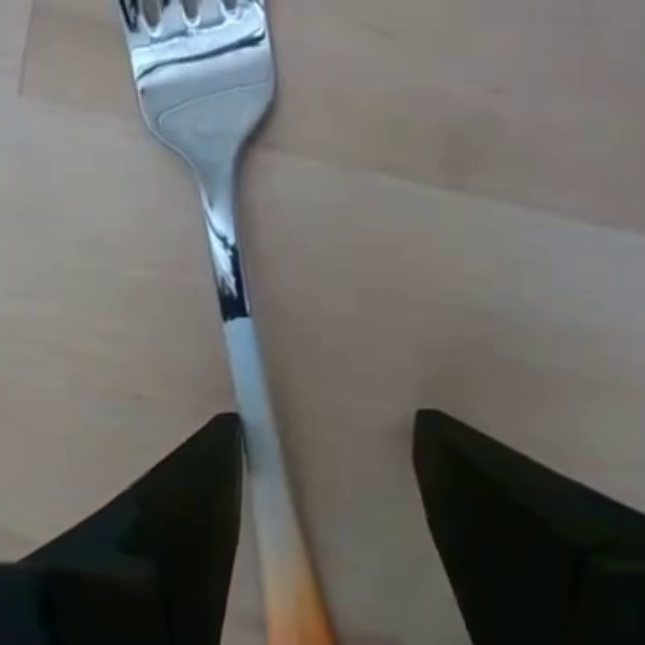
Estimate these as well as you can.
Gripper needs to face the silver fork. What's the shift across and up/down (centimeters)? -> Left: 2.1 cm, then up: 6.6 cm.
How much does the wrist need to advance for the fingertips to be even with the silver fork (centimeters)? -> 0.9 cm.
